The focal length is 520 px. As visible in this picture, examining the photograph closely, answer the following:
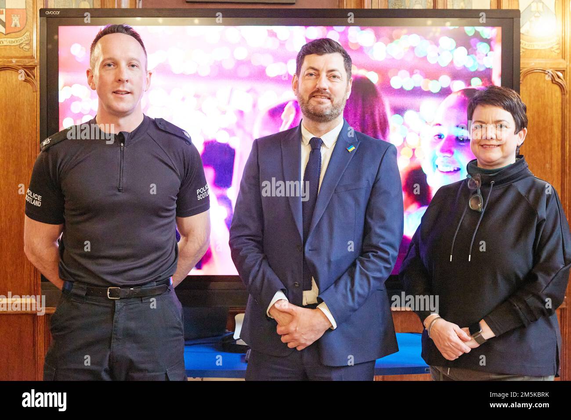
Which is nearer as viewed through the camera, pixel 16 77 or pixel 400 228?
pixel 400 228

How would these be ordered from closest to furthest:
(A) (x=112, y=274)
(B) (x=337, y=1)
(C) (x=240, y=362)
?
(A) (x=112, y=274) < (C) (x=240, y=362) < (B) (x=337, y=1)

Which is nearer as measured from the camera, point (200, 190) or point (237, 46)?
point (200, 190)

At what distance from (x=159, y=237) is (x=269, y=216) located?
0.43 meters

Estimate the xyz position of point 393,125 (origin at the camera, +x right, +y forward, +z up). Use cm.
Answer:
(57, 279, 45)

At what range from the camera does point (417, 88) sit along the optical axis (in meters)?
2.79

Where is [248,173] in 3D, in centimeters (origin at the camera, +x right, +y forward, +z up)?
(-15, 217, 15)

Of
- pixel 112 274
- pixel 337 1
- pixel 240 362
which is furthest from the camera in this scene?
pixel 337 1

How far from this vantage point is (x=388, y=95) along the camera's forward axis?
2789mm

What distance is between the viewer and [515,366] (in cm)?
187

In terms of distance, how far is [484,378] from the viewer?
1.94 meters

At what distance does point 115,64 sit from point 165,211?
610 millimetres

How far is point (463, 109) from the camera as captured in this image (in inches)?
110

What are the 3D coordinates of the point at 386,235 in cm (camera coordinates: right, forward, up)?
(39, 202, -10)

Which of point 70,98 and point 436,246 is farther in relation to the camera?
point 70,98

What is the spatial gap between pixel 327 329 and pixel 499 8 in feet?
7.61

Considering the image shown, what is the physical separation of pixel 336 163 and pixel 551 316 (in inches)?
39.3

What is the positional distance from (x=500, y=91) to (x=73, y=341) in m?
1.87

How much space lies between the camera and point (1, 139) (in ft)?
9.80

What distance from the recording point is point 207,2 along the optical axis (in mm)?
3258

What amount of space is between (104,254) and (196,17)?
4.78 feet

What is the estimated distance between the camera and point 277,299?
77.9 inches

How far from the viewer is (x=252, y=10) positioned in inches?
108
